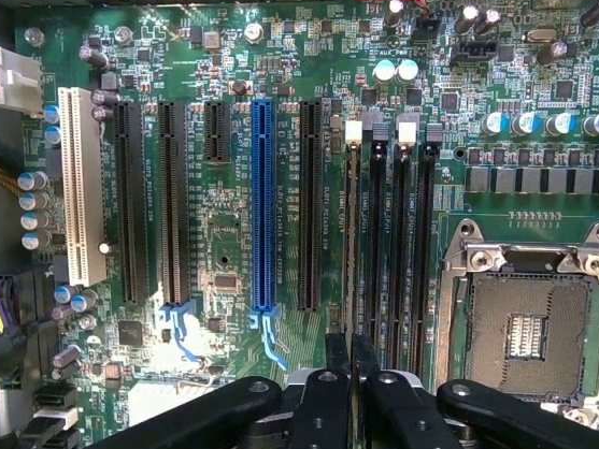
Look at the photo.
need distance the ram at column 351, row 230 to the open CPU socket at column 529, row 331 0.090 metres.
What's the distance to the ram at column 351, row 230 from the camera position? 0.182 metres.
How far is the spot at column 285, row 271 away from the blue socket at column 259, row 202? 0.034 metres.
i need the depth for the open CPU socket at column 529, row 331 0.181 metres.
Can you estimate how far the spot at column 370, row 227 is from the spot at column 386, row 194? 0.015 metres.
